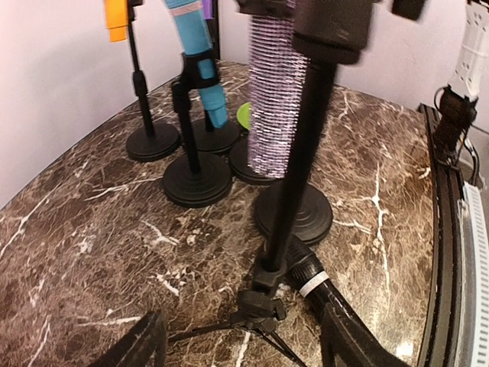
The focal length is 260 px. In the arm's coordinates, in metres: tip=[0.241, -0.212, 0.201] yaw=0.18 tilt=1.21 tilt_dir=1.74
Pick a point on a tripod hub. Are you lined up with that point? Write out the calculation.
Tripod hub: at (263, 309)
Where the gripper would land if it went straight down: below the image
Gap right in the image ≈ 0.012 m
Gap up in the image ≈ 0.019 m
Image right, in the arm's axes = (cos(yaw), sin(yaw)) = (cos(0.18), sin(0.18)) = (0.984, 0.179)
Image up, in the arm's axes = (-sin(yaw), cos(yaw)) = (-0.179, 0.984)
Move = gap right * image right + gap up * image up = 0.012 * (0.984, 0.179) + 0.019 * (-0.179, 0.984) = (0.008, 0.021) m
Goal = tip + move = (0.241, -0.212) + (0.008, 0.021) = (0.249, -0.191) m
Distance to move = sqrt(0.008^2 + 0.021^2) = 0.022 m
Lined up (within 0.02 m)? 0.022 >= 0.02, so no
